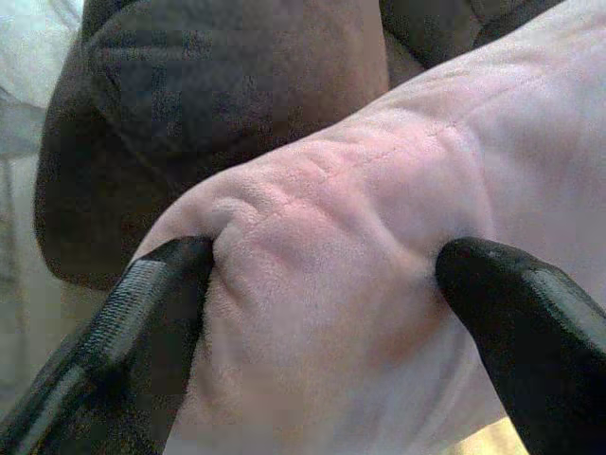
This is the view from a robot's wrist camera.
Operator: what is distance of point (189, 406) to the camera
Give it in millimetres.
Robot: 82mm
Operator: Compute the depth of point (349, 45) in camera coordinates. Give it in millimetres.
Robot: 230mm
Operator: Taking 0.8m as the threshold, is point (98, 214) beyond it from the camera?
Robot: nope
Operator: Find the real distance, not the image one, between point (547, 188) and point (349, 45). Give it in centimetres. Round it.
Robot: 16cm
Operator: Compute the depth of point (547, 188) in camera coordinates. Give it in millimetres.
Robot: 109mm
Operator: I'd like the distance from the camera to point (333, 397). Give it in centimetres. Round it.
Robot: 9cm
